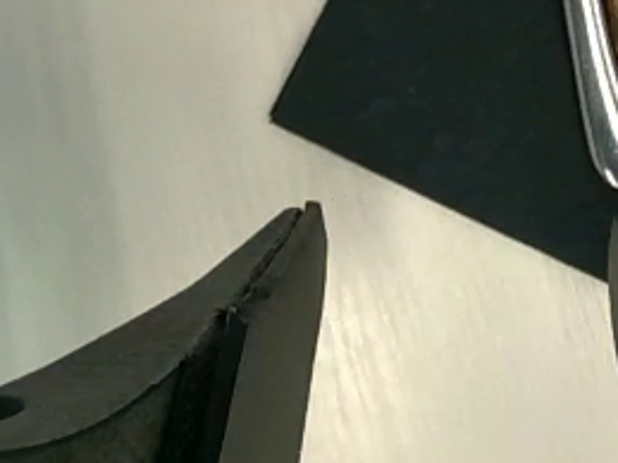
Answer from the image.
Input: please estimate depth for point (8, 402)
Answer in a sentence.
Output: It's roughly 87 mm from the lens.
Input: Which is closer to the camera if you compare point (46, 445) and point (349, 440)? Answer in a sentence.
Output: Point (46, 445) is the nearer one.
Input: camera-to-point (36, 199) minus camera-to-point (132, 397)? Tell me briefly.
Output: 222 mm farther.
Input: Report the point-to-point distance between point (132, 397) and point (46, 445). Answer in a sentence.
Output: It's about 19 mm.
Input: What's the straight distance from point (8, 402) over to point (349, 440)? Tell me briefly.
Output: Somewhere around 248 mm.
